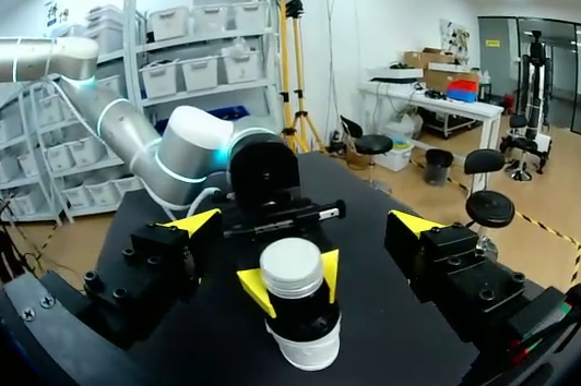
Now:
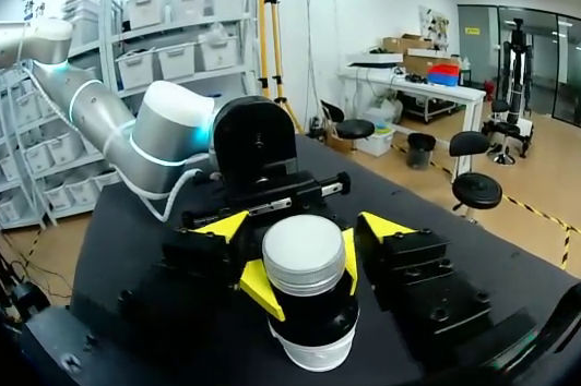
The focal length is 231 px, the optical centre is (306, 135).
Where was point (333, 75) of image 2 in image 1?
[354, 89]
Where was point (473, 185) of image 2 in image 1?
[486, 203]
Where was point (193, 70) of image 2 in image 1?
[216, 82]
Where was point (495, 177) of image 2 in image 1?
[509, 194]
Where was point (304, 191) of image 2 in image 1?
[302, 215]
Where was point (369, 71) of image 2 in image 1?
[389, 86]
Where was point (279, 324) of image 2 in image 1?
[271, 320]
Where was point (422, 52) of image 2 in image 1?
[442, 67]
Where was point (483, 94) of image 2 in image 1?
[500, 110]
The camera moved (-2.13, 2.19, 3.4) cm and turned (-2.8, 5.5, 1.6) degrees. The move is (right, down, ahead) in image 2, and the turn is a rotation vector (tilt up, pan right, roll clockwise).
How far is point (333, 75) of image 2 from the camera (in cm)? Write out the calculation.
In image 1: (354, 89)
Lens distortion: small
Corrected for the turn = (354, 89) rotated by (2.8, -5.5, -1.6) degrees = (330, 77)
Shift in x = 330 - 333 = -3 px, too small to triangulate
Depth: about 269.3 cm
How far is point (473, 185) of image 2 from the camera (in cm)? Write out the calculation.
In image 1: (486, 203)
Lens distortion: too large to triangulate
Depth: about 97.4 cm
